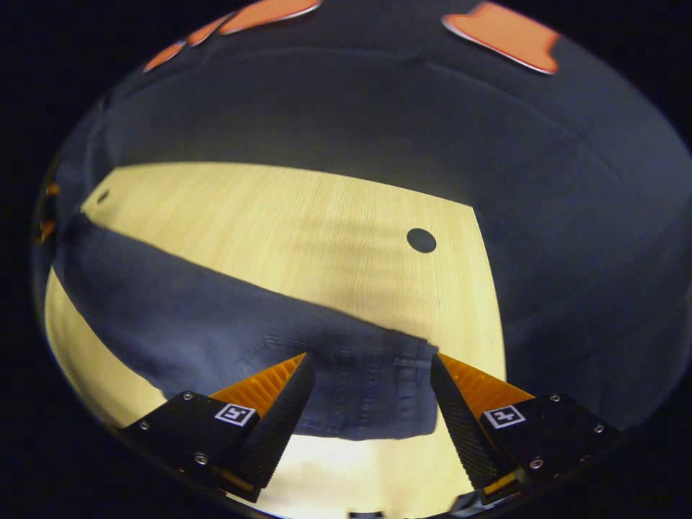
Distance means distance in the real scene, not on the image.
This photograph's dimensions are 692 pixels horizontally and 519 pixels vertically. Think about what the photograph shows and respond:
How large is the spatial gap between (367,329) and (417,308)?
7.5 cm

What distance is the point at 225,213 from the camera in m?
0.323

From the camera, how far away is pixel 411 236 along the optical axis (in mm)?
354

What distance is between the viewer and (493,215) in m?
0.371

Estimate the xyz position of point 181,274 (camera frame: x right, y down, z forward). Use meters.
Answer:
(-0.222, 0.020, 0.252)

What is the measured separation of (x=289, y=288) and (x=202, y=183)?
0.970ft

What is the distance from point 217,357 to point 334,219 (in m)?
0.268

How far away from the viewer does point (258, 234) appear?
1.022 feet

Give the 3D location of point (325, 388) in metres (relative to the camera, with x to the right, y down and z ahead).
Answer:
(-0.026, 0.154, 0.211)

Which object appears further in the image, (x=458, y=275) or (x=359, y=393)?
(x=458, y=275)

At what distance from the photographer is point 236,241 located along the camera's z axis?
299mm

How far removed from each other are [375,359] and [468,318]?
0.153 meters

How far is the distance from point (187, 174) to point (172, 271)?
25.1 centimetres

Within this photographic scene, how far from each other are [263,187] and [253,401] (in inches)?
14.32

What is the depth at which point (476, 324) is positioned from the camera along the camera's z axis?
283 millimetres

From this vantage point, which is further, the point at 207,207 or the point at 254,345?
the point at 207,207

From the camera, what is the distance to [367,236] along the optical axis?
339 millimetres

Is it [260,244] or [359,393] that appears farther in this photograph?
[260,244]

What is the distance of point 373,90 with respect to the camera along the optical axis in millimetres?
192

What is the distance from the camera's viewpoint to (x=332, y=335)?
250 millimetres

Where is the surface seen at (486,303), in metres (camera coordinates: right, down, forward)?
(0.218, 0.078, 0.306)
